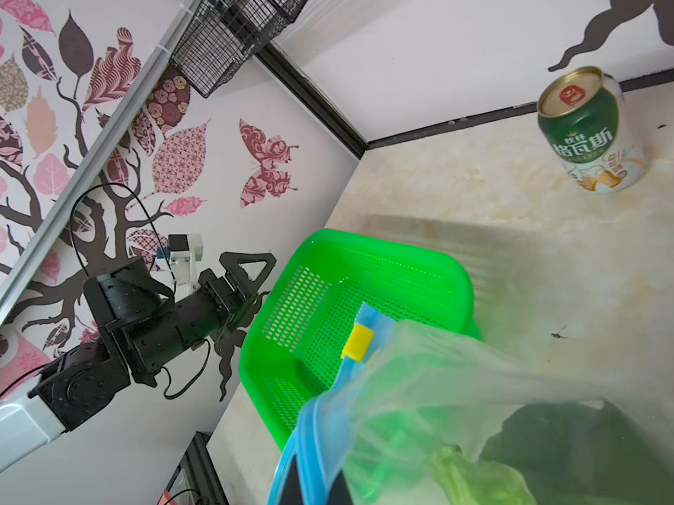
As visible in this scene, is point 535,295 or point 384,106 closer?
point 535,295

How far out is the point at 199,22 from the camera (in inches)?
26.60

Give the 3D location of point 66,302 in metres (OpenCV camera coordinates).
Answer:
(-0.495, 0.086, 0.640)

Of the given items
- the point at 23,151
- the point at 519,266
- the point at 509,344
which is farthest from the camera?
the point at 23,151

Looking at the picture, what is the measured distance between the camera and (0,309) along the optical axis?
1.861ft

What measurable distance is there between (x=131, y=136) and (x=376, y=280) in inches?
20.33

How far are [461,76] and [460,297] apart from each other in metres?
0.412

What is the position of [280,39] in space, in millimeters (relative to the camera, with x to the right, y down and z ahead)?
(-118, -410, 759)

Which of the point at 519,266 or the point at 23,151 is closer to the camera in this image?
the point at 519,266

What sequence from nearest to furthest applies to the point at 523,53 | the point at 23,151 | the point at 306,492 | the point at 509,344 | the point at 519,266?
the point at 306,492
the point at 509,344
the point at 519,266
the point at 523,53
the point at 23,151

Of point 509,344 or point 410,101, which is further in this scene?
point 410,101

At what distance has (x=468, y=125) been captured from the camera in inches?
26.01

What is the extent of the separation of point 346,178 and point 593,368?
683 mm

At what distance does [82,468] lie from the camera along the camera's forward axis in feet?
2.217

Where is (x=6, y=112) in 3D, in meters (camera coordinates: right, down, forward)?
(-0.542, -0.215, 0.572)

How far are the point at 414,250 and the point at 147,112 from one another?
570mm

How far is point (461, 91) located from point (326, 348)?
1.512 ft

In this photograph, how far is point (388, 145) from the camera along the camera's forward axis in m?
0.827

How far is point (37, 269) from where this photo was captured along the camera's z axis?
0.613 m

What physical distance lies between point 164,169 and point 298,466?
0.736 m

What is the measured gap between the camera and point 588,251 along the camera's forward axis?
38.9 cm

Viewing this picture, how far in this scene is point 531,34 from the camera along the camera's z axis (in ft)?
1.665

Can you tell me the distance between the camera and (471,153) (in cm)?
59.8
